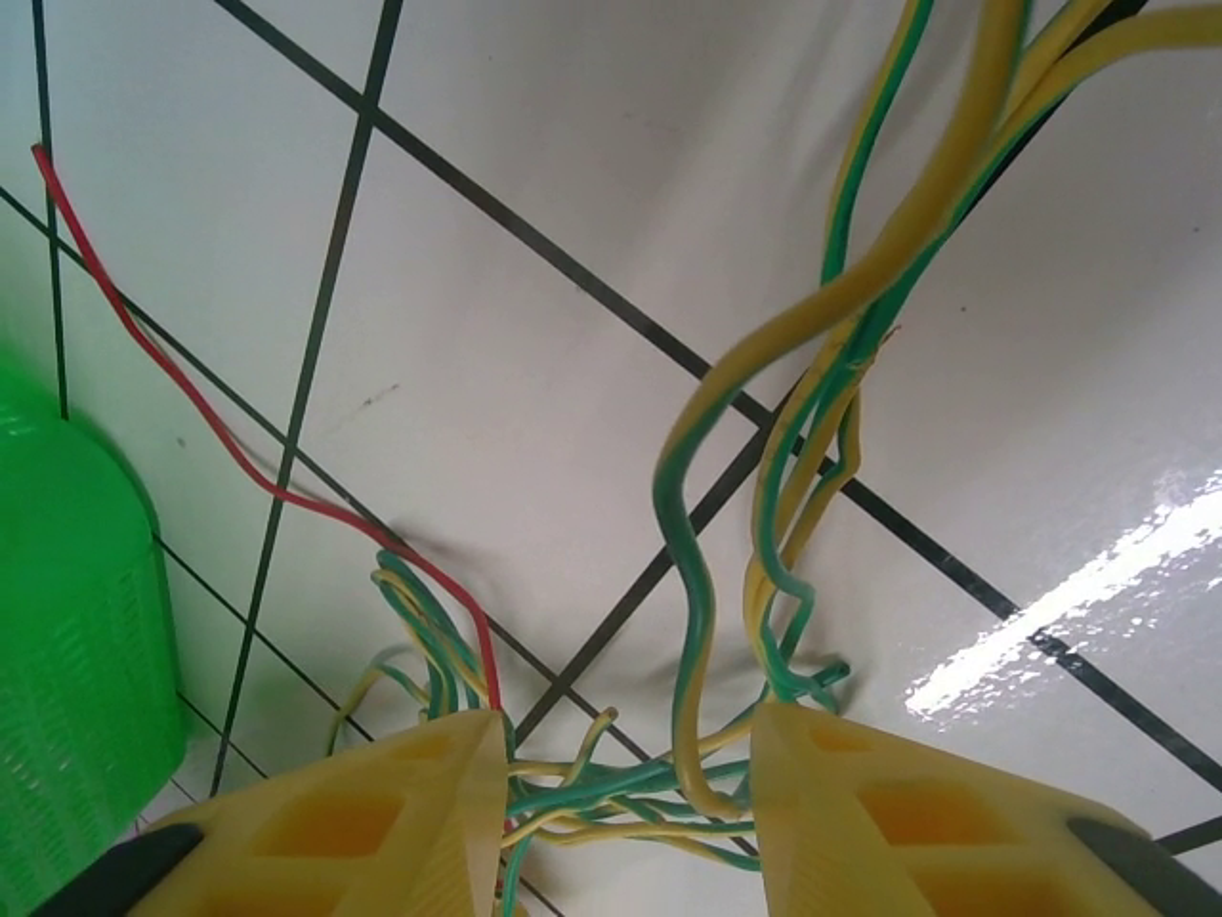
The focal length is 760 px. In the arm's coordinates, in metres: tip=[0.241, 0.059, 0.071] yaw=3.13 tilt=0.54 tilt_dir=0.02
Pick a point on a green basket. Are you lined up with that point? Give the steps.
Green basket: at (90, 717)
Spot straight below the gripper: (776, 539)
Error right in the picture ≈ -0.230 m
Error up in the picture ≈ -0.125 m
Picture right, in the arm's axes = (cos(yaw), sin(yaw)) = (cos(3.13), sin(3.13)) = (-1.000, 0.012)
Picture up, in the arm's axes = (-sin(yaw), cos(yaw)) = (-0.012, -1.000)
Move = error right × picture right + error up × picture up = -0.230 × (-1.000, 0.012) + (-0.125) × (-0.012, -1.000) = (0.232, 0.122) m
New position = tip + move = (0.241, 0.059) + (0.232, 0.122) = (0.473, 0.181) m
Length of the move = √(0.232² + 0.122²) = 0.262 m
Lined up (within 0.02 m)? 0.262 ≥ 0.02, so no
